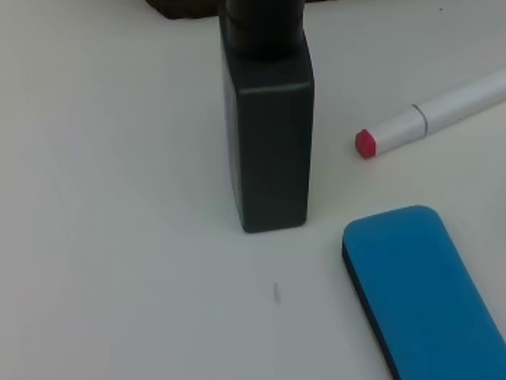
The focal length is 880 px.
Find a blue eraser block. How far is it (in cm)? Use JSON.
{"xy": [458, 379], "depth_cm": 39.9}
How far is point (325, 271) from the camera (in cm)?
45.1
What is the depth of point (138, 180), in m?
0.484
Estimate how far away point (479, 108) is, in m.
0.523
